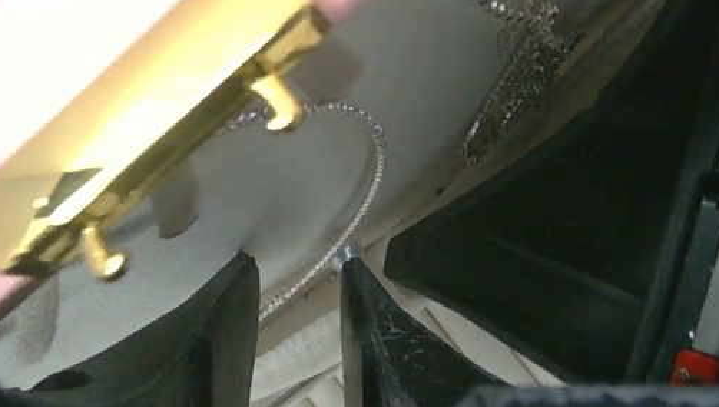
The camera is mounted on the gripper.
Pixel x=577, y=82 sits 18.2 centimeters from the camera.
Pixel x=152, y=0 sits 9.0 centimeters from the camera.
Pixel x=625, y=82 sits 13.0 centimeters from the camera.
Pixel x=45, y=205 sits 8.1 centimeters from the camera.
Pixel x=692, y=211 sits 11.7 centimeters from the camera.
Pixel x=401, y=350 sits 9.0 centimeters from the camera.
